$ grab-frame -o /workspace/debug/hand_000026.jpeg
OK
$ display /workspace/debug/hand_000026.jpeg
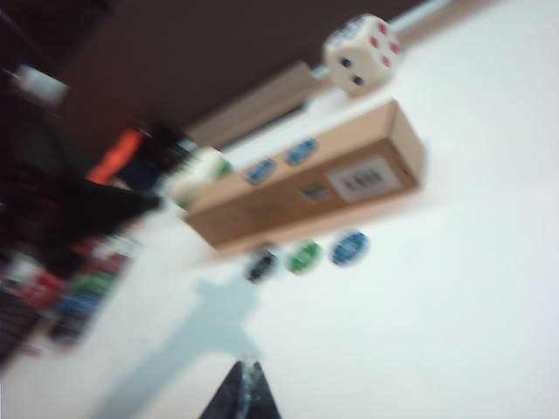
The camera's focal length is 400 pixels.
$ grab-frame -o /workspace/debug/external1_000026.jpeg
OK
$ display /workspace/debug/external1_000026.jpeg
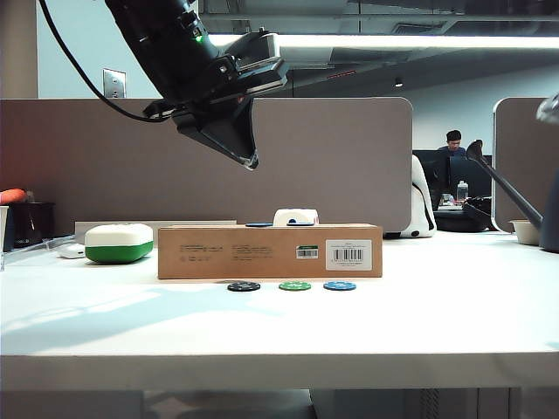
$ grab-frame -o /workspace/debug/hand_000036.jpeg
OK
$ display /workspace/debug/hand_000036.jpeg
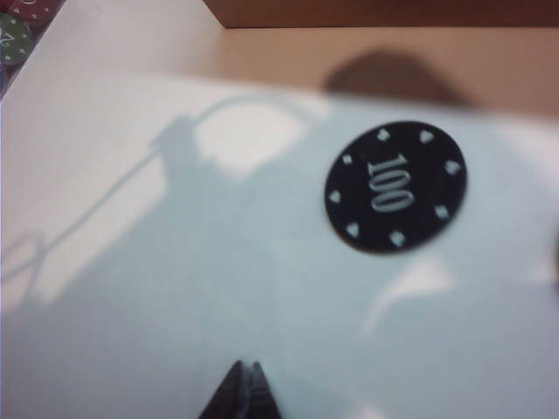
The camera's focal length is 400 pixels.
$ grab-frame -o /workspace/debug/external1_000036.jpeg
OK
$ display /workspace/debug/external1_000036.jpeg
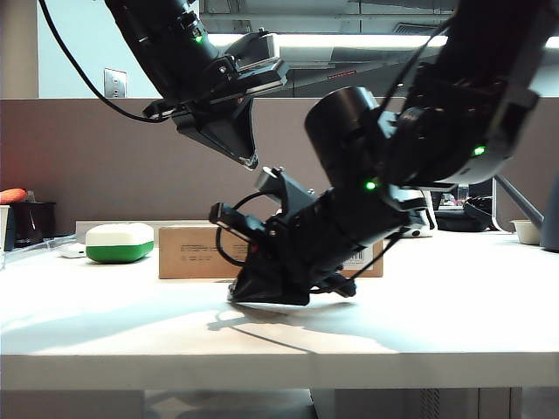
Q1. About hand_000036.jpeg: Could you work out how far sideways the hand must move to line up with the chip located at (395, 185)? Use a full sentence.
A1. The off-center distance of the chip located at (395, 185) from the gripper centerline is 3.9 cm right.

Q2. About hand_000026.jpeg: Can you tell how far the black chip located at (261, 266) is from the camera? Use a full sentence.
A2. The black chip located at (261, 266) is at a depth of 43.9 cm.

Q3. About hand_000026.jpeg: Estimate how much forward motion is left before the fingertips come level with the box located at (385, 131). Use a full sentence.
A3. The fingertips would draw even with the box located at (385, 131) after a forward move of 26.7 cm.

